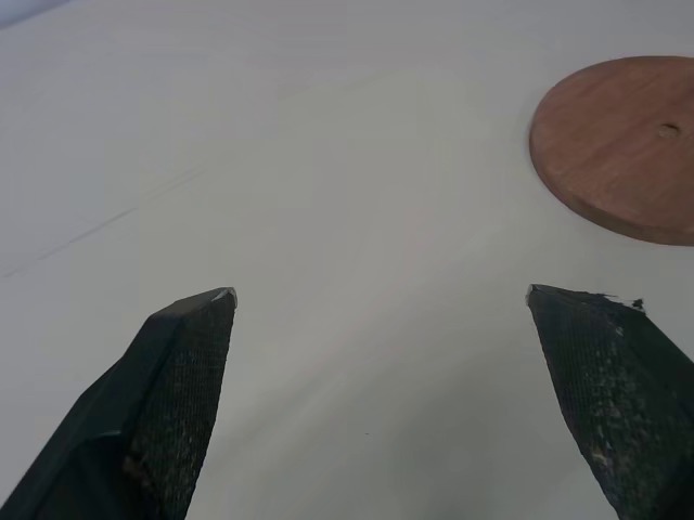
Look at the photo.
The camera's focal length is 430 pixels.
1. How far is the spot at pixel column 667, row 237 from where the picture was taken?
18.9 centimetres.
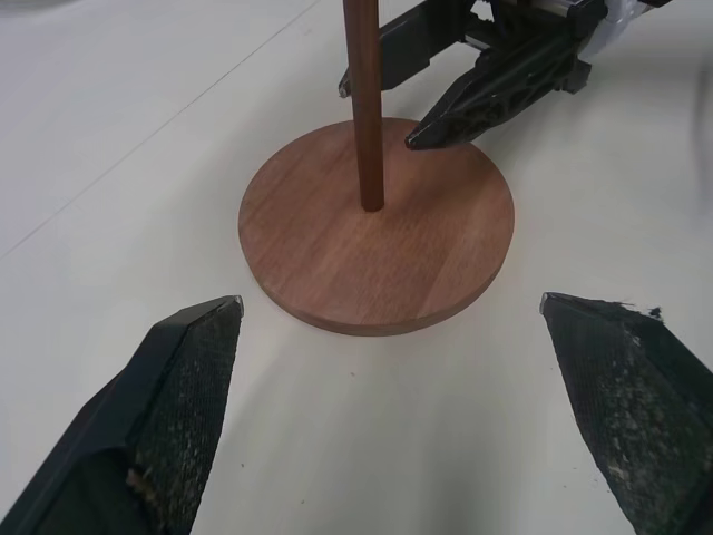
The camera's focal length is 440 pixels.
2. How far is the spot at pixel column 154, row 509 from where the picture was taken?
6.1 centimetres.
